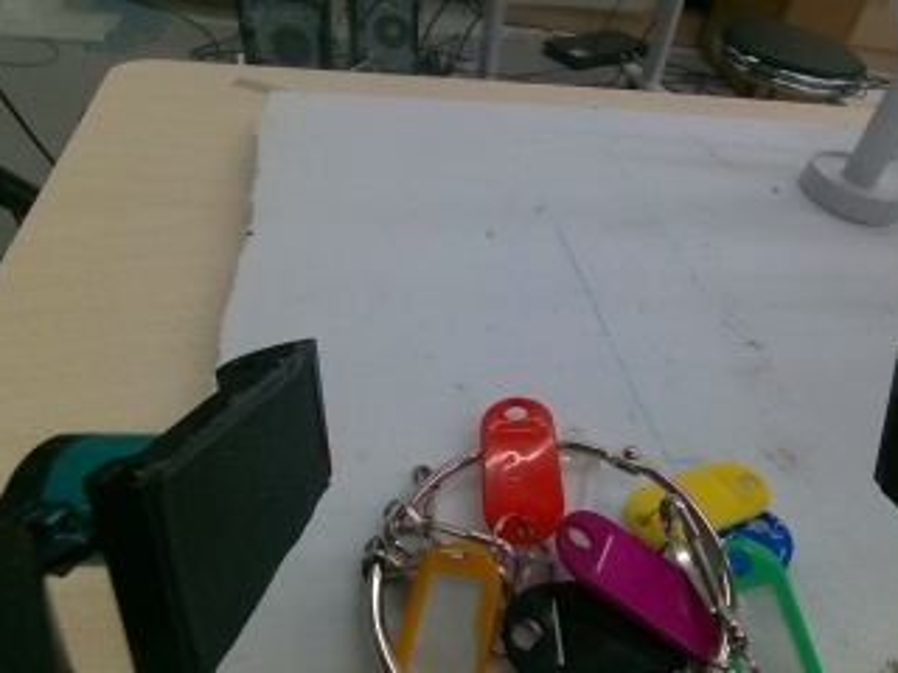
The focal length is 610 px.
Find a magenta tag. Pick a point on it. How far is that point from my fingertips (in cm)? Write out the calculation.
Where the fingertips would meet: pixel (593, 376), depth ≈ 11.4 cm
Magenta tag: pixel (627, 573), depth ≈ 14.5 cm
Forward = object depth − fingertip depth = 14.5 − 11.4 = 3.1 cm
Right of the fingertips ≈ 1.1 cm
Down from the fingertips ≈ 4.9 cm
Total distance = √(forward² + right² + down²) = √(3.1² + 1.1² + 4.9²) = 5.9 cm
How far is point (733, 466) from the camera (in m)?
0.196
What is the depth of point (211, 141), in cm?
32.5
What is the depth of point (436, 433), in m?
0.192
